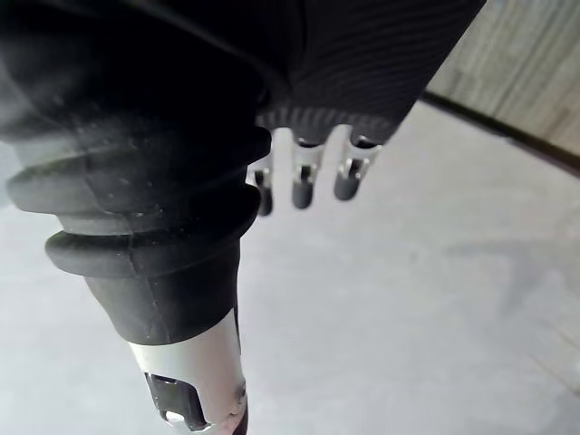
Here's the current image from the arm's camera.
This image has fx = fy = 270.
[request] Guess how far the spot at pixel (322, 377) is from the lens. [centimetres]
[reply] 37.4 cm.
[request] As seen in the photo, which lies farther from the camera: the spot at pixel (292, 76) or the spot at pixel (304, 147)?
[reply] The spot at pixel (304, 147).
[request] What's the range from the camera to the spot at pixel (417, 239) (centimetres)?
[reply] 48.6 cm.
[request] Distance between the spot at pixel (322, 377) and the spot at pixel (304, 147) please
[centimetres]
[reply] 32.3 cm.
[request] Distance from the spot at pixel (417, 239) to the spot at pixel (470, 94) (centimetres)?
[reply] 44.0 cm.
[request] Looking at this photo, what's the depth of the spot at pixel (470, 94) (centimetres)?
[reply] 66.1 cm.
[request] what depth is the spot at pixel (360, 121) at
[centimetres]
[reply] 9.1 cm.
